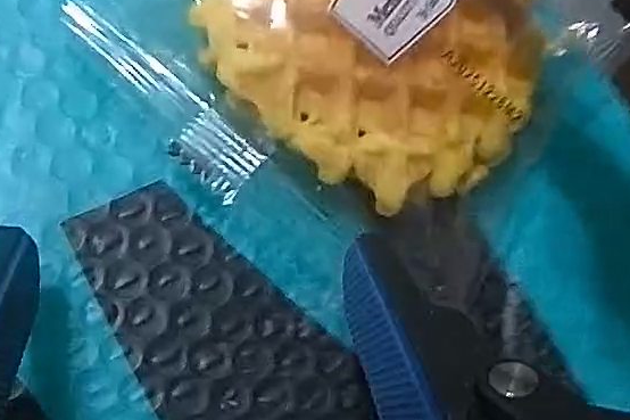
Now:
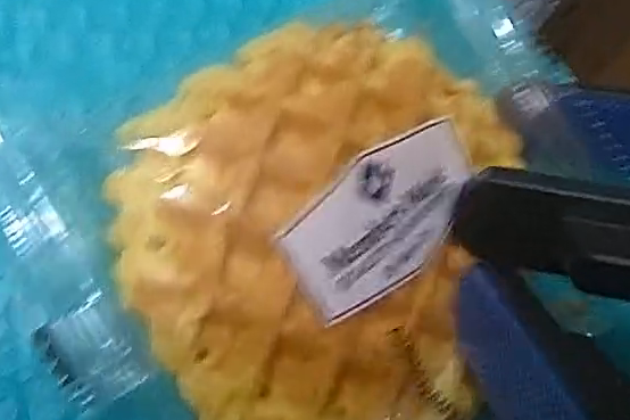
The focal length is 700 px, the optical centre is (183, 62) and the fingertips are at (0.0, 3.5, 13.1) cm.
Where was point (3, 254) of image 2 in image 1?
[24, 12]
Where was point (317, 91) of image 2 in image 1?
out of view
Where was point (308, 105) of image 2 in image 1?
out of view
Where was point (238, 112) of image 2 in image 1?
out of view
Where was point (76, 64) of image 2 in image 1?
out of view
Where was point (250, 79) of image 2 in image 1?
out of view
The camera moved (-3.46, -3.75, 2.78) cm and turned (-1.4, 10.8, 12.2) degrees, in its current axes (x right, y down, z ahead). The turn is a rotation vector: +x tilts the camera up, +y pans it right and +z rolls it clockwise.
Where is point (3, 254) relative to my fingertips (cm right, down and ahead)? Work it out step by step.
Same point in image 1: (24, 12)
Lens distortion: noticeable, but triangulation still works here
Without the rotation = (24, 12) rotated by (1.4, -10.8, -12.2) degrees = (-132, 43)
Disparity in y = 43 − 254 = -211 px
Pixels from centre = 43 − 62 = -19 px
Depth = (focal length × move down − pixels from centre × move ahead) / disparity = (700 × (-3.75) − (-19) × 2.78) / (-211) = (-2625 − (-52.82)) / (-211) = -2572.18 / (-211) = 12.2 cm
Right of the camera ≈ -3.3 cm
Down from the camera ≈ 3.5 cm
From the fingertips = (right, down, depth) − fingertips = (-3.3, 3.5, 12.2) − (0.0, 3.5, 13.1) = (-3.3, 0.0, -0.9) cm
If I closed now, would that point be between the fingertips? maybe
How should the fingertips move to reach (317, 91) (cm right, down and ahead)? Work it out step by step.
Same point in image 1: out of view, so can't triangulate
Depth ≈ 12.4 cm
Right of the camera = (x − centre x) × depth / focal length = (317 − 183) × 12.4 / 700 = 2.4 cm
Down from the camera = (y − centre y) × depth / focal length = (91 − 62) × 12.4 / 700 = 0.5 cm
From the fingertips = (right, down, depth) − fingertips = (2.4, 0.5, 12.4) − (0.0, 3.5, 13.1) = (2.4, -3.0, -0.7) cm
If I closed now, would that point be between the fingertips? no
